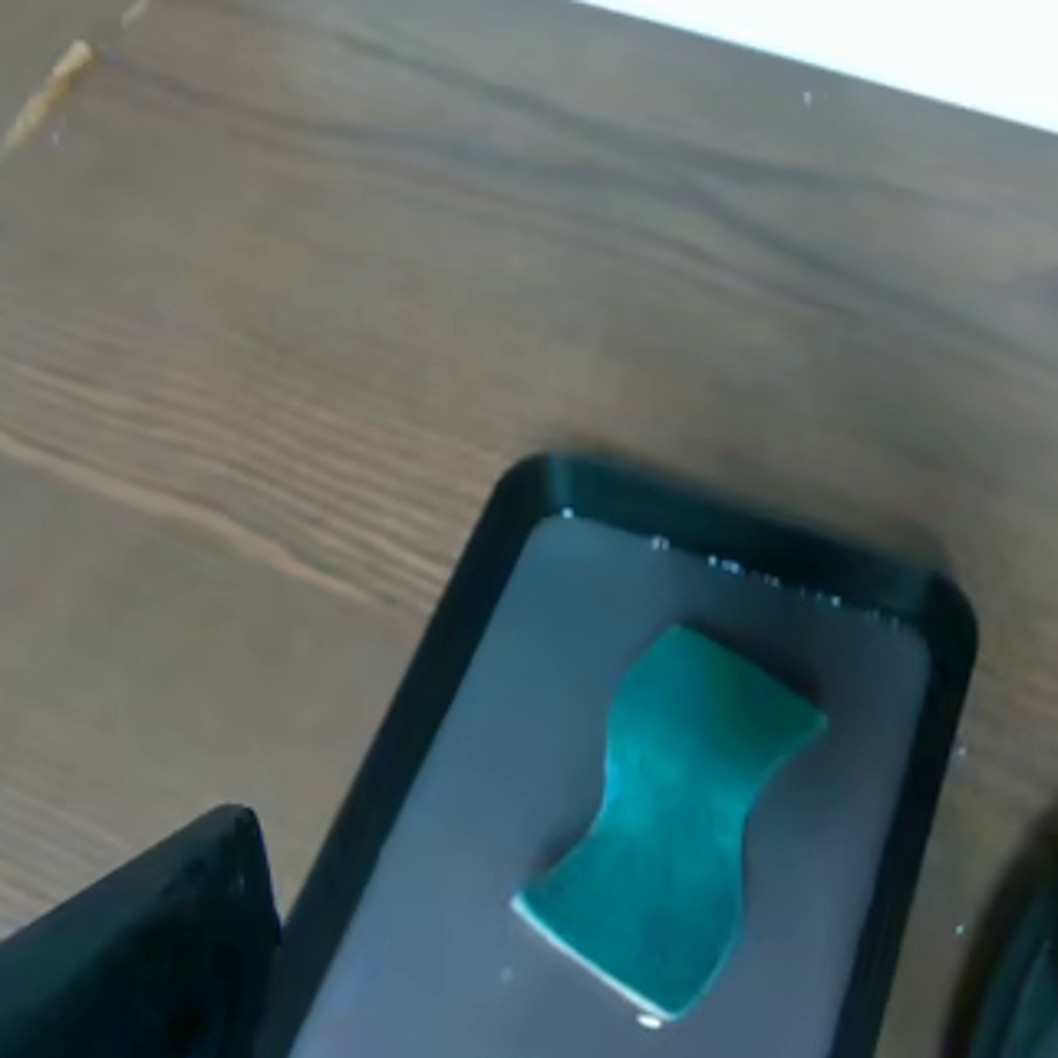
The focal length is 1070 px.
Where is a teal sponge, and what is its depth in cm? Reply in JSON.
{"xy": [670, 812], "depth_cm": 36.7}
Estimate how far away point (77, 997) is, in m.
0.066
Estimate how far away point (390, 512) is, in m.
0.451
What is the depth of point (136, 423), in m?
0.473
